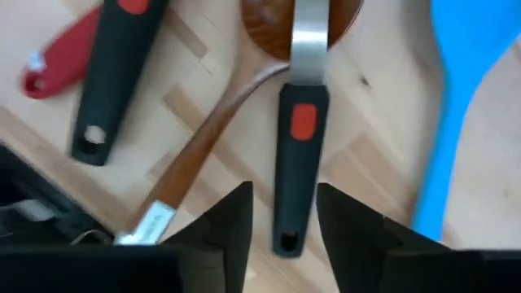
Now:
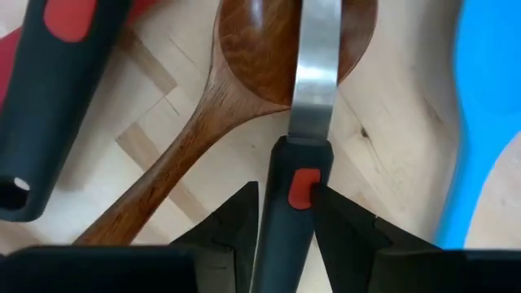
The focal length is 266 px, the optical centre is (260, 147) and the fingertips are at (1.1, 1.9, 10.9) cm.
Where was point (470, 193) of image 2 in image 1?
[452, 126]
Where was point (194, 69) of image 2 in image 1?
[222, 36]
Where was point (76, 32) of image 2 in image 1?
[140, 6]
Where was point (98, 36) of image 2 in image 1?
[154, 7]
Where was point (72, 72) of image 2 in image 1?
[136, 38]
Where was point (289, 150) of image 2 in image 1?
[291, 92]
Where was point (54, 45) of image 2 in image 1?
[124, 17]
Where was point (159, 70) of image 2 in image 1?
[194, 38]
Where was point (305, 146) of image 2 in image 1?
[303, 87]
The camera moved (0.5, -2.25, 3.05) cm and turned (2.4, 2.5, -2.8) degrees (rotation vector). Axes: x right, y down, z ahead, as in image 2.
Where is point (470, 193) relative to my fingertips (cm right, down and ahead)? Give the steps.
Match in image 1: (452, 126)
Lens distortion: small
Corrected for the turn = (452, 126) rotated by (-2.4, -2.5, 2.8) degrees = (435, 146)
Parallax in y = 146 - 193 = -47 px
Pixels from centre = 146 - 147 = -1 px
Depth = (focal length * move down - pixels from centre * move ahead) / parallax = (266 * (-2.25) - (-1) * 3.05) / (-47) = (-598.5 - (-3.05)) / (-47) = -595.45 / (-47) = 12.7 cm
Right of the camera = (x - centre x) * depth / focal length = (470 - 260) * 12.7 / 266 = 10.0 cm
Down from the camera = (y - centre y) * depth / focal length = (193 - 147) * 12.7 / 266 = 2.2 cm
Offset = (right, down, depth) - fingertips = (10.0, 2.2, 12.7) - (1.1, 1.9, 10.9) = (8.9, 0.3, 1.8) cm
Between the fingers? no
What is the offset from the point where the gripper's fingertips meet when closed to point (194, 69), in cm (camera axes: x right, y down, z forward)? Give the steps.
Match in image 1: (222, 36)
Lens distortion: small
Corrected for the turn = (222, 36) rotated by (-2.4, -2.5, 2.8) degrees = (216, 46)
Parallax in y = 46 - 69 = -23 px
Pixels from centre = 46 - 147 = -101 px
Depth = (focal length * move down - pixels from centre * move ahead) / parallax = (266 * (-2.25) - (-101) * 3.05) / (-23) = (-598.5 - (-308.05)) / (-23) = -290.45 / (-23) = 12.6 cm
Right of the camera = (x - centre x) * depth / focal length = (194 - 260) * 12.6 / 266 = -3.1 cm
Down from the camera = (y - centre y) * depth / focal length = (69 - 147) * 12.6 / 266 = -3.7 cm
Offset = (right, down, depth) - fingertips = (-3.1, -3.7, 12.6) - (1.1, 1.9, 10.9) = (-4.2, -5.6, 1.7) cm
Between the fingers? no
